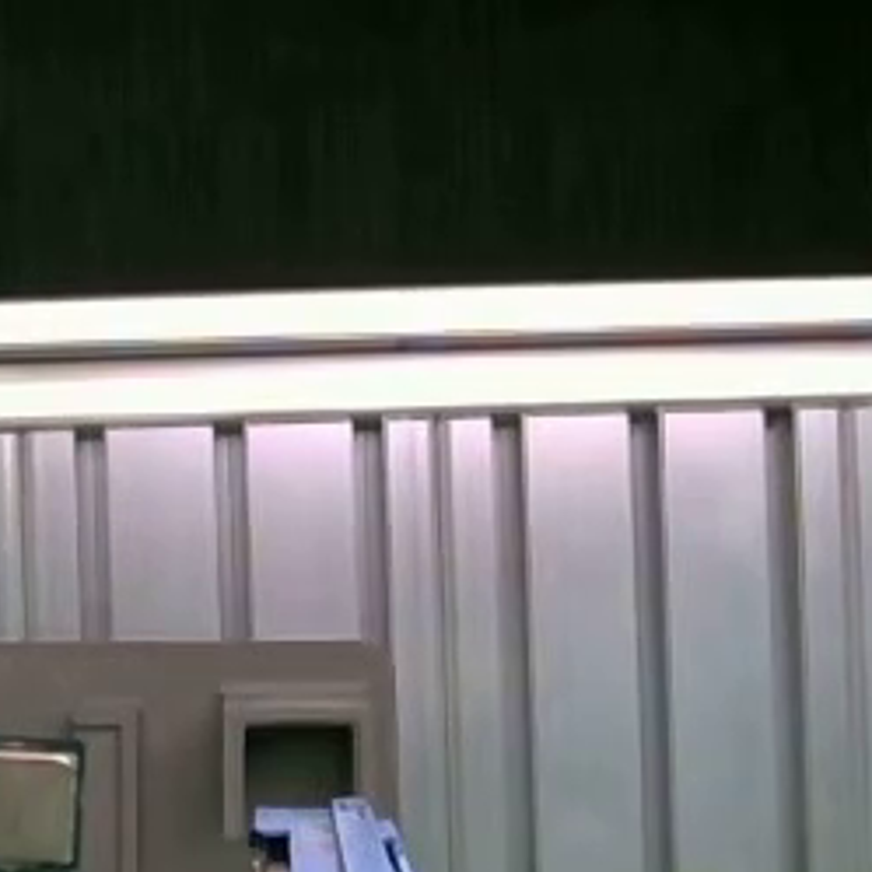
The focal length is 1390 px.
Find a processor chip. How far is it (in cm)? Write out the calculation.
Pixel: (15, 789)
Opposite edges: (15, 740), (15, 870)
Span in the image = 870 - 740 = 130 px
Physical span ≈ 3.5 cm
Depth = focal length · physical span / span in the image = 1390 · 3.5 / 130 = 37.4 cm
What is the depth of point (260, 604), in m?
0.394
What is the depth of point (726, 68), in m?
1.228
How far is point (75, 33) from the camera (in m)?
1.202
